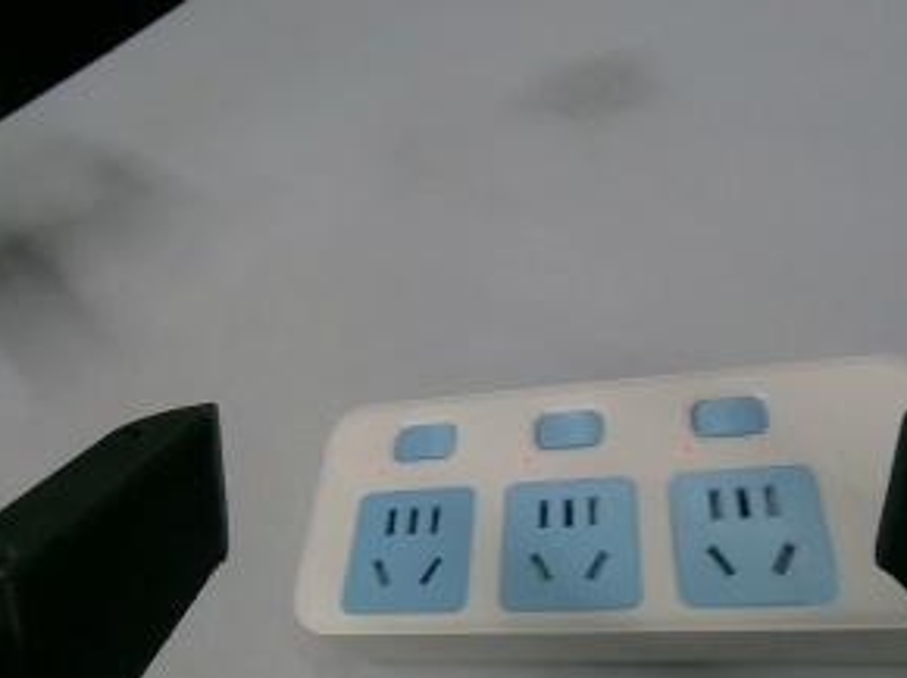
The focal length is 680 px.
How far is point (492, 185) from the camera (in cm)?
30.4
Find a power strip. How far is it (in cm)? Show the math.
Location: (630, 520)
Endpoints: (627, 382), (627, 657)
Apparent size = 657 - 382 = 275 px
True size ≈ 7.1 cm
Distance from the camera = focal length × true size / apparent size = 680 × 7.1 / 275 = 17.6 cm
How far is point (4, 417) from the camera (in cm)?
30.5
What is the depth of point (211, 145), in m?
0.401
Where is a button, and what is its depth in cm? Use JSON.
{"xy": [727, 417], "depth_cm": 17.6}
